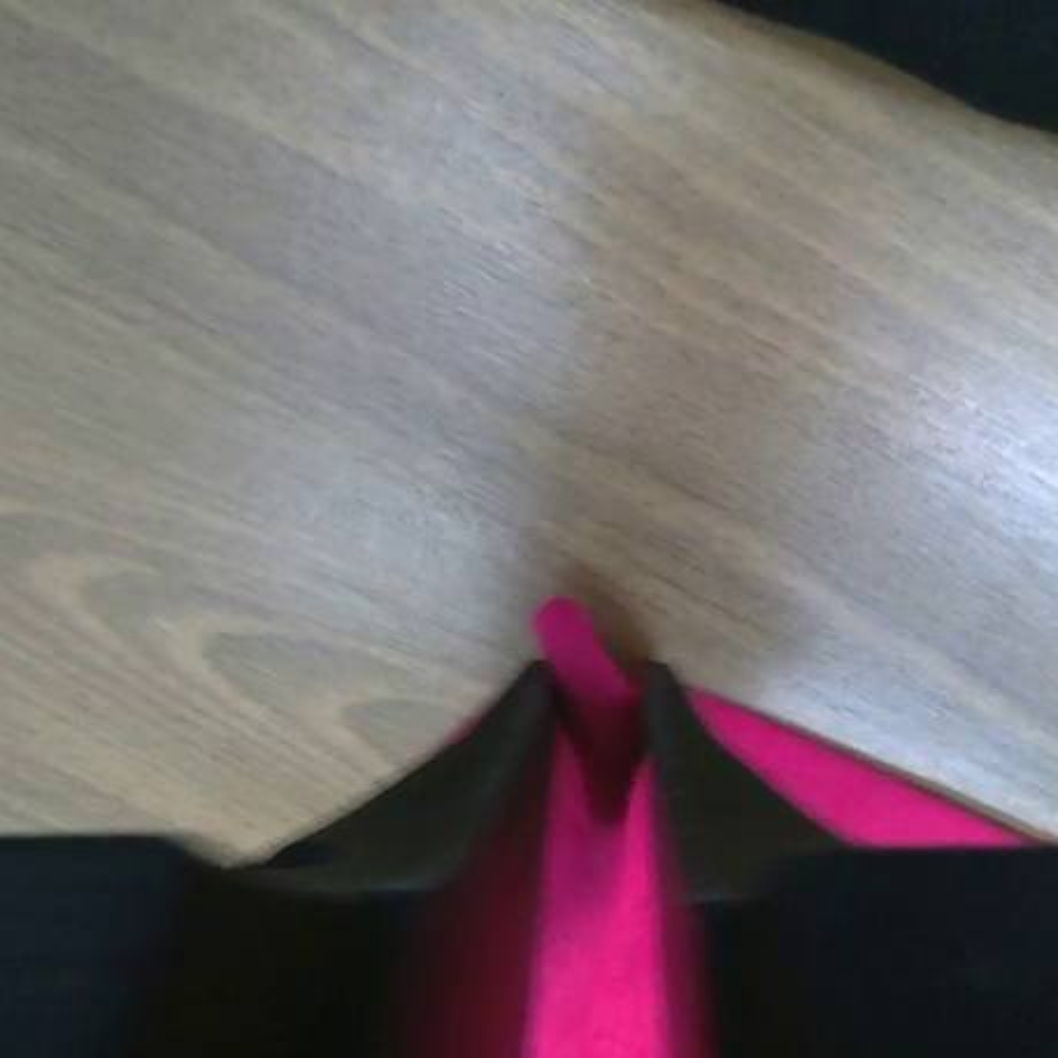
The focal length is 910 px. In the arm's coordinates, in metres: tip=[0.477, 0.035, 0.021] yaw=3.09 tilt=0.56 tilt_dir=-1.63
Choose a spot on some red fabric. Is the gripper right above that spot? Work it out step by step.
Red fabric: pixel (601, 1024)
Spot straight below the gripper: (598, 677)
Gap right in the picture ~ -0.001 m
Gap up in the picture ~ -0.078 m
Picture right, in the arm's axes = (cos(yaw), sin(yaw)) = (cos(3.09), sin(3.09)) = (-0.999, 0.052)
Picture up, in the arm's axes = (-sin(yaw), cos(yaw)) = (-0.052, -0.999)
Move = gap right * picture right + gap up * picture up = -0.001 * (-0.999, 0.052) + (-0.078) * (-0.052, -0.999) = (0.005, 0.078) m
New position = tip + move = (0.477, 0.035) + (0.005, 0.078) = (0.482, 0.113) m
Distance to move = sqrt(0.005**2 + 0.078**2) = 0.078 m
Lined up (within 0.02 m)? 0.078 >= 0.02, so no
